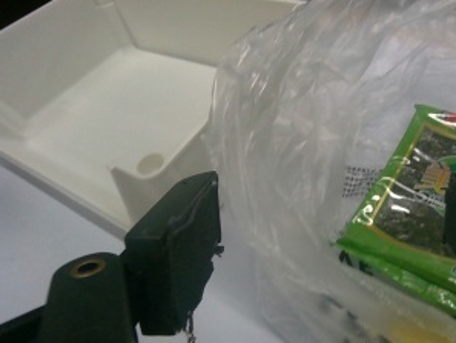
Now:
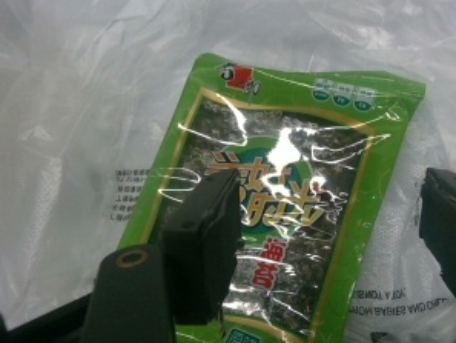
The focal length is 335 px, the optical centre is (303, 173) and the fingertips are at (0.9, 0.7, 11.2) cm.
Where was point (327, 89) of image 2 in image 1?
out of view
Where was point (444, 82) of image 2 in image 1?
out of view
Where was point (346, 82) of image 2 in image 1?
out of view
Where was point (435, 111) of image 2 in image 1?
out of view
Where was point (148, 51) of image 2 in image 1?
[370, 97]
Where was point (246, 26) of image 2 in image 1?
[437, 94]
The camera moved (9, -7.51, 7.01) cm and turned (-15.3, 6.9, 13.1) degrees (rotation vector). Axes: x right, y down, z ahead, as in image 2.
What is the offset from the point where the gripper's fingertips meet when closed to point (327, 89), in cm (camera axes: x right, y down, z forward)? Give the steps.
Match in image 1: out of view, so can't triangulate
Depth by eye ≈ 15.2 cm
Right of the camera = (x - centre x) × depth / focal length = (327 - 303) × 15.2 / 335 = 1.1 cm
Down from the camera = (y - centre y) × depth / focal length = (89 - 173) × 15.2 / 335 = -3.8 cm
Offset = (right, down, depth) - fingertips = (1.1, -3.8, 15.2) - (0.9, 0.7, 11.2) = (0.2, -4.5, 4.0) cm
Between the fingers? no
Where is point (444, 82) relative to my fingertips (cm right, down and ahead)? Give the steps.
Match in image 1: out of view, so can't triangulate
Depth by eye ≈ 15.6 cm
Right of the camera = (x - centre x) × depth / focal length = (444 - 303) × 15.6 / 335 = 6.6 cm
Down from the camera = (y - centre y) × depth / focal length = (82 - 173) × 15.6 / 335 = -4.2 cm
Offset = (right, down, depth) - fingertips = (6.6, -4.2, 15.6) - (0.9, 0.7, 11.2) = (5.7, -4.9, 4.4) cm
Between the fingers? no
